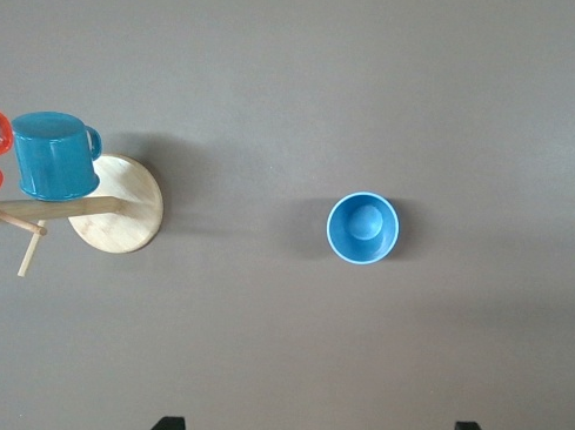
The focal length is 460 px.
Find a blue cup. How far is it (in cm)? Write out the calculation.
Pixel: (57, 147)
Opposite edges: (54, 111), (64, 200)
Size in the image = √((64 − 54)² + (200 − 111)²) = 90 px
Actual size ≈ 9.0 cm
Depth = focal length × actual size ÷ size in the image = 460 × 9.0 ÷ 90 = 46.0 cm
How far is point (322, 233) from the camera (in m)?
0.604
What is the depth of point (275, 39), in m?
0.561
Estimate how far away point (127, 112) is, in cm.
58.6
